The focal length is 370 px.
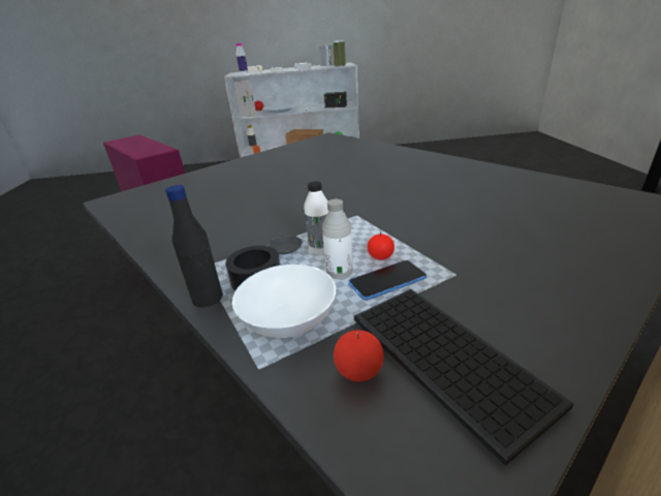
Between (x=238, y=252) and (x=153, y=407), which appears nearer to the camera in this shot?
(x=238, y=252)

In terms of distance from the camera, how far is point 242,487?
1.002m

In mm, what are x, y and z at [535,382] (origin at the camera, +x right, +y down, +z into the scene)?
(272, 179, 491)

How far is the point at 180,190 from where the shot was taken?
2.005 ft

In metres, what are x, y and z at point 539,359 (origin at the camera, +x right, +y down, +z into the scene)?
(0.310, 0.164, 0.547)

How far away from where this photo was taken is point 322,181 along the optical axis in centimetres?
126.5

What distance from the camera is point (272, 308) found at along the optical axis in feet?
2.241

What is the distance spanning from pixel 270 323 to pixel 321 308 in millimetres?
94

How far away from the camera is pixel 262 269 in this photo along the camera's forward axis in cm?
72.2

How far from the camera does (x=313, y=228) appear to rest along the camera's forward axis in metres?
0.817

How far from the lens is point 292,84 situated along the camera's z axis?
2241mm

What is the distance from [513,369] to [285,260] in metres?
0.499

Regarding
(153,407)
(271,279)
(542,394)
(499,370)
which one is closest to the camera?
(542,394)

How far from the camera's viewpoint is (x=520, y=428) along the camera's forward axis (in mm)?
438

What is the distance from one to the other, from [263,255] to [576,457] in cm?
100.7

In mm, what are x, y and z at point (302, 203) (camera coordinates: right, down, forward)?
(-86, -136, 1116)

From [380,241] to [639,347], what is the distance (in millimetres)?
1190

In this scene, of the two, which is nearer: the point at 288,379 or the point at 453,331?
the point at 288,379

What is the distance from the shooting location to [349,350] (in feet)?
1.661

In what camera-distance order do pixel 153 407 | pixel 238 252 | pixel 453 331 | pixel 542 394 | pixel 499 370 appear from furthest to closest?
pixel 153 407
pixel 238 252
pixel 453 331
pixel 499 370
pixel 542 394

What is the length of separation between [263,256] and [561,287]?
58.5 centimetres

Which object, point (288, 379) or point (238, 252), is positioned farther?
point (238, 252)

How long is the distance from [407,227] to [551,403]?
533mm
